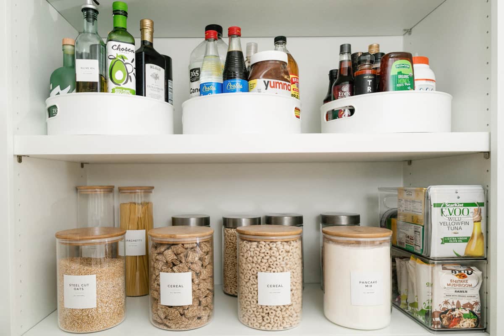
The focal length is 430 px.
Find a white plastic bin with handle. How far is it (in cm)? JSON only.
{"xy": [391, 113], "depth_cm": 91.6}
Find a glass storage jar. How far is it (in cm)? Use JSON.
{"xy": [136, 235], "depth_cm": 109.6}
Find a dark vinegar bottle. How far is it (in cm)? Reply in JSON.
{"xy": [149, 65], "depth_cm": 96.9}
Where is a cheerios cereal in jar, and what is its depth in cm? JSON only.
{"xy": [269, 276], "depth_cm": 88.5}
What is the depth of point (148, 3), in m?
1.04
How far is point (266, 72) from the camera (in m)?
0.94
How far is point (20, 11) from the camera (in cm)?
90.5
